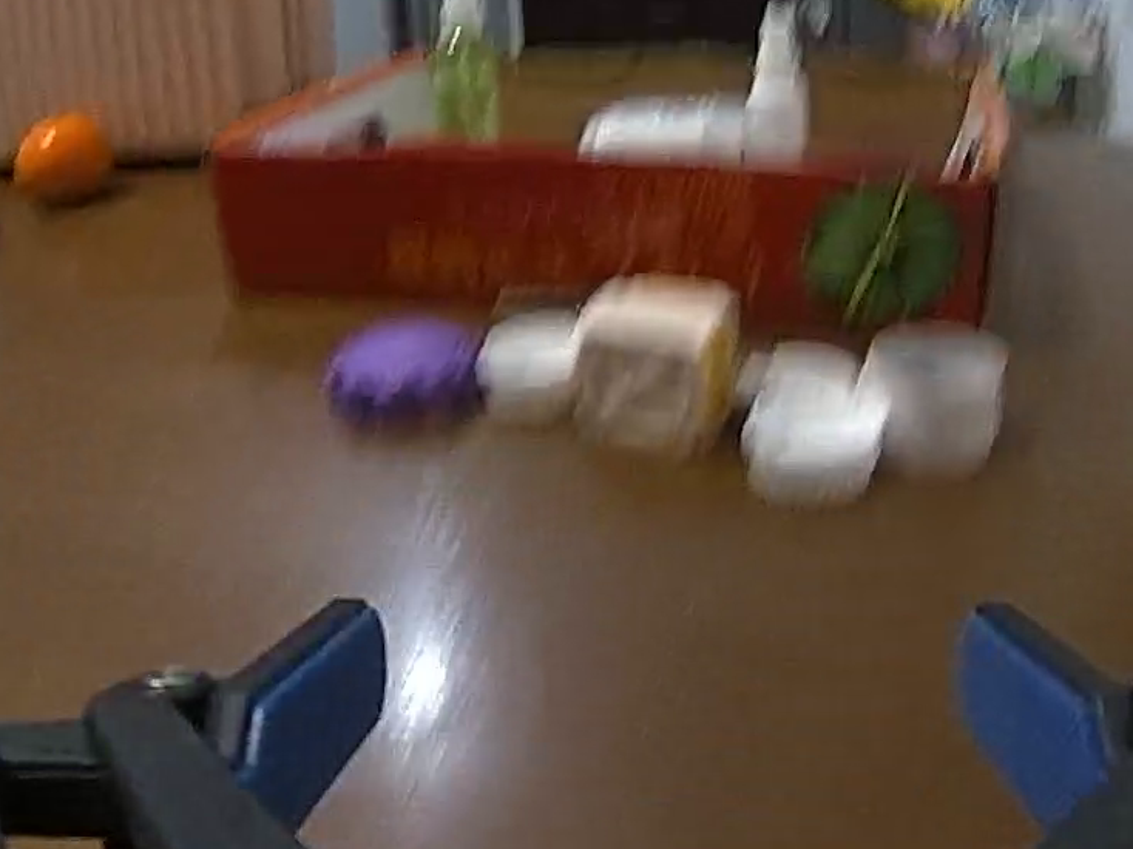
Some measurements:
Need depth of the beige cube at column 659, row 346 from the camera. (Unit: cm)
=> 34.9 centimetres
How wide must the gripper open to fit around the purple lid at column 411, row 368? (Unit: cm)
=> 5.3 centimetres
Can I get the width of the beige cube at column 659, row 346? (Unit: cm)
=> 5.0 centimetres
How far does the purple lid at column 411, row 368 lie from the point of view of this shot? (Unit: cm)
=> 38.3 centimetres
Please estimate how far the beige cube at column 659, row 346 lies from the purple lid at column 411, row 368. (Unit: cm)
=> 9.1 centimetres
